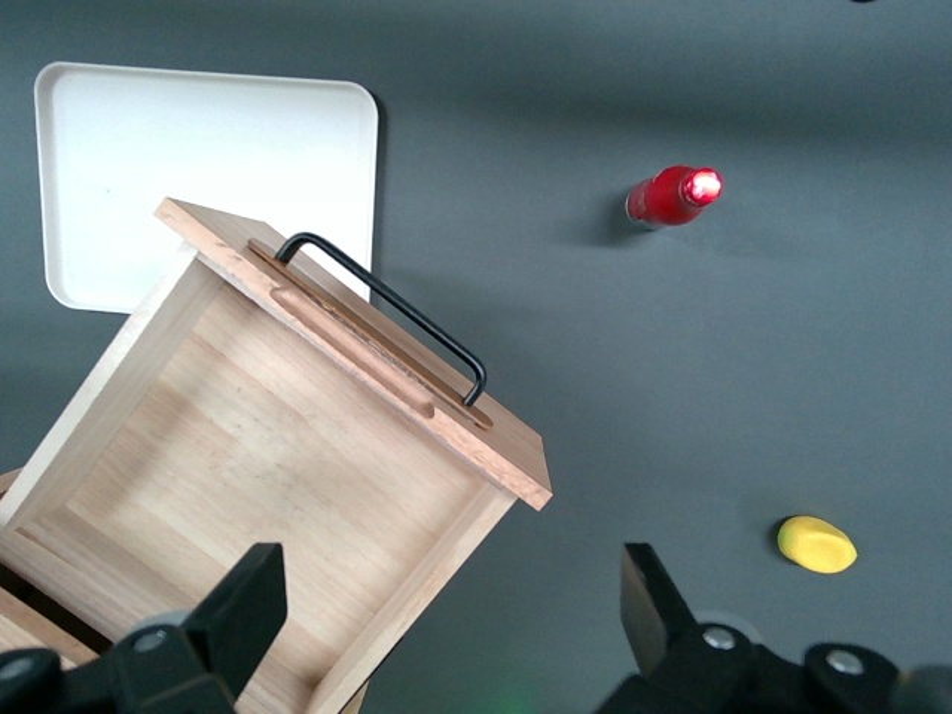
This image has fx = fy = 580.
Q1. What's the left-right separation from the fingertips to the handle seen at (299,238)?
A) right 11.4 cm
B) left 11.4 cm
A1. B

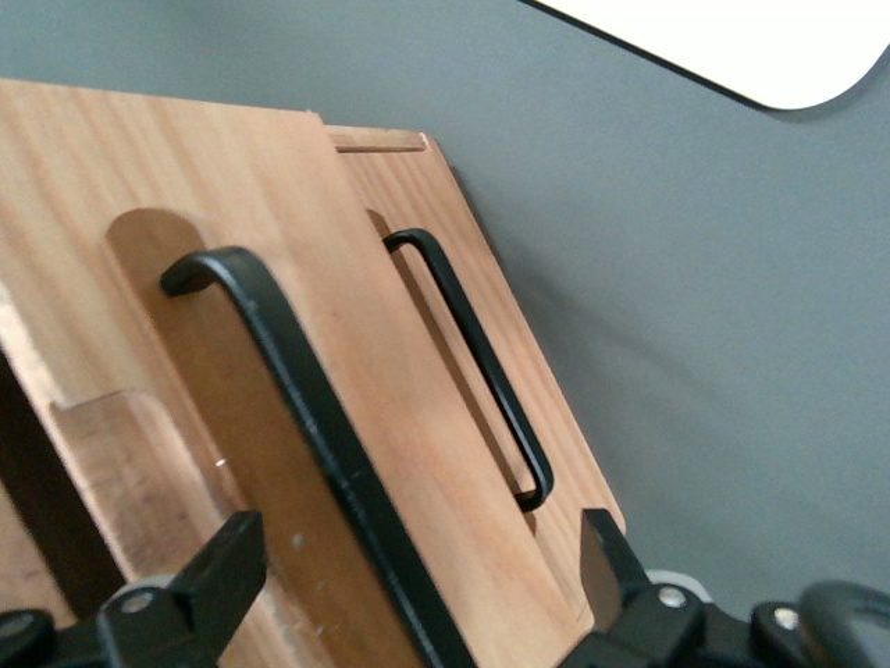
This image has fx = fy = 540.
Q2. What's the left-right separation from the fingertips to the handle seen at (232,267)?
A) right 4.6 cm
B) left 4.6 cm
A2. B

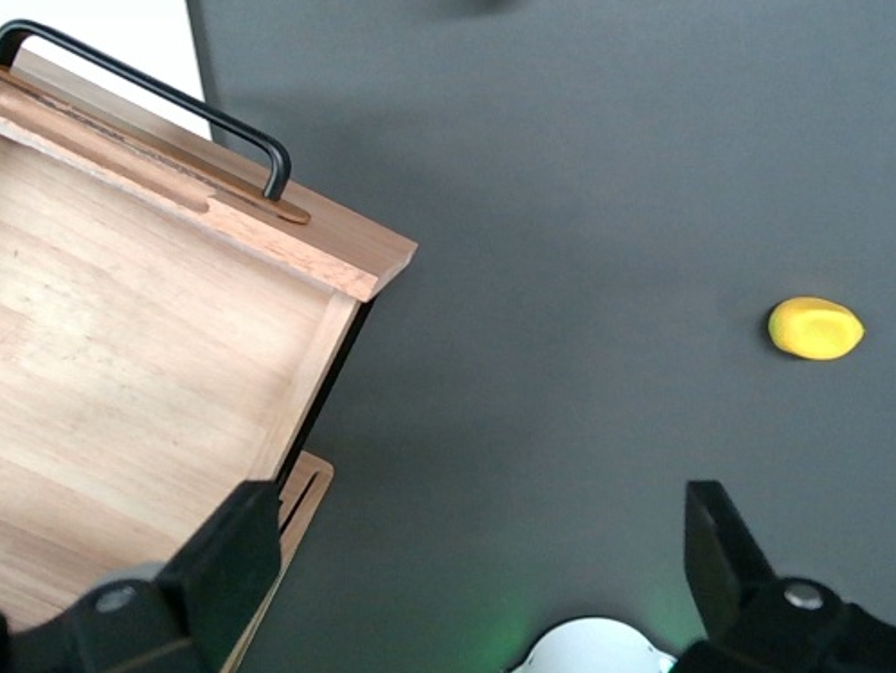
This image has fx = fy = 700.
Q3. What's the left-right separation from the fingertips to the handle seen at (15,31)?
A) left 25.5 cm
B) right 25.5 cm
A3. A

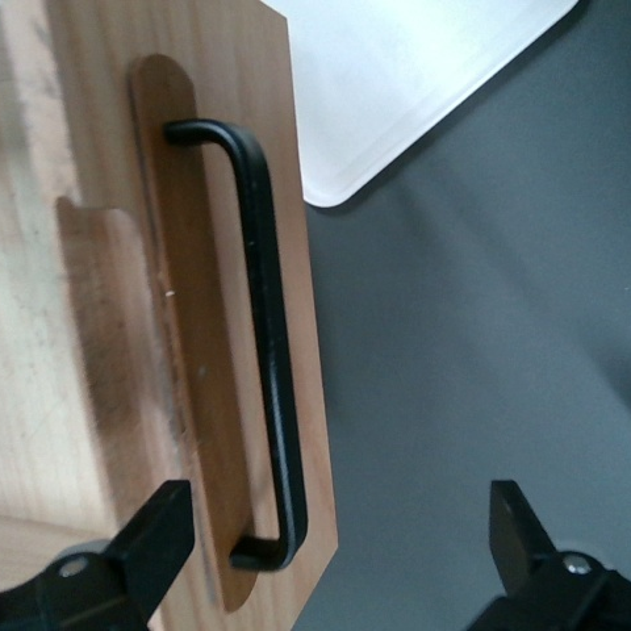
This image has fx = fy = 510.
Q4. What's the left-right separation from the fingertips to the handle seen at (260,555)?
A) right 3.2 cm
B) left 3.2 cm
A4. B

